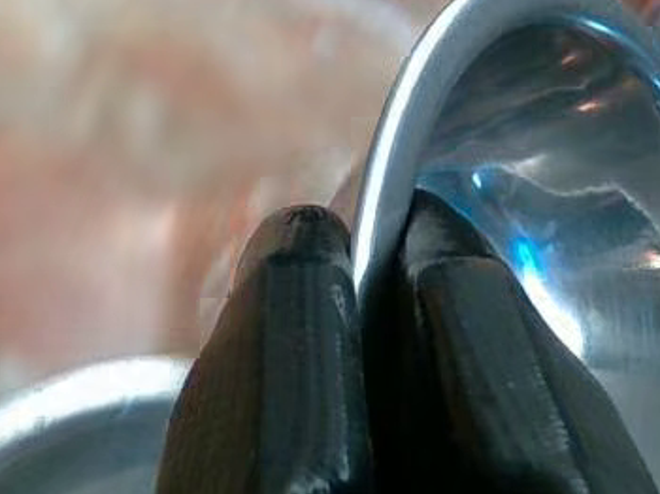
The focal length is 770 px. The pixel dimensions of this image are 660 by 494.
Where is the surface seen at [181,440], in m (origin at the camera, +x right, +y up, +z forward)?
(-0.012, -0.016, 0.064)

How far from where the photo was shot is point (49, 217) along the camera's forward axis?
0.256 metres

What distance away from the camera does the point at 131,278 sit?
26.3 cm

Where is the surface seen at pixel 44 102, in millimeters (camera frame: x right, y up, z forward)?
(-109, 55, 282)

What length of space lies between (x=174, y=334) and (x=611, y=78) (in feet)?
0.548

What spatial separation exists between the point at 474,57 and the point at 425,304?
4.8cm

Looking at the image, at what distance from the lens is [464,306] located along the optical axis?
7.1cm

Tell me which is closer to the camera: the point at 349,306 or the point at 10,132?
the point at 349,306

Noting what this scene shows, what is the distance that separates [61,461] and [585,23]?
145mm

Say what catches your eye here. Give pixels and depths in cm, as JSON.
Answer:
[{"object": "held bowl", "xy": [630, 291], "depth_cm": 17.7}]

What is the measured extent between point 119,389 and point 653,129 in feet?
0.457

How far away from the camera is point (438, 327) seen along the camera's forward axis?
70 millimetres

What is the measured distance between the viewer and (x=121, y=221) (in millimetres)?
274

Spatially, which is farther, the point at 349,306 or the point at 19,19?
the point at 19,19

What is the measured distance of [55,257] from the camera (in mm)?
249

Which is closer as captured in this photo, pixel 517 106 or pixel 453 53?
pixel 453 53

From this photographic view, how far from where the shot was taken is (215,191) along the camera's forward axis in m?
0.311

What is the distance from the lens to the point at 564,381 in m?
0.066
